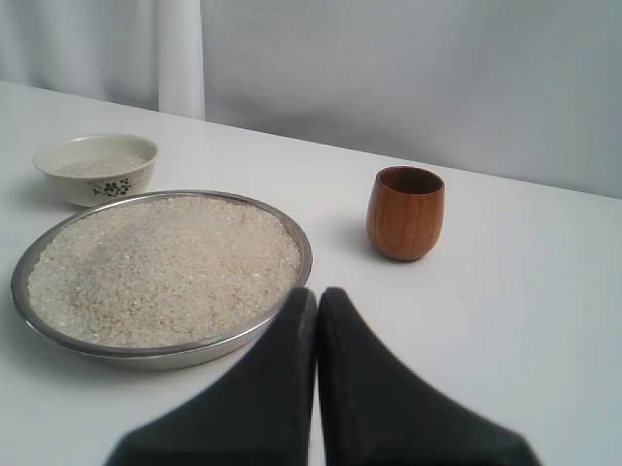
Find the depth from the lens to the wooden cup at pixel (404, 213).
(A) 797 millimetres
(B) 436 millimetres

B

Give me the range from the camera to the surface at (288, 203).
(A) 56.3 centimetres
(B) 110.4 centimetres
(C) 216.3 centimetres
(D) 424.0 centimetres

A

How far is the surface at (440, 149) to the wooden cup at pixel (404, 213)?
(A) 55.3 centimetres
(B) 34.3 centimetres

B

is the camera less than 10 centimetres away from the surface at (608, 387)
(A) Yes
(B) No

B

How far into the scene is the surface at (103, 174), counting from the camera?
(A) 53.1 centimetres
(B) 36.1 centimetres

A

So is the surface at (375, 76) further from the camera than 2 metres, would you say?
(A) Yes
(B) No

B

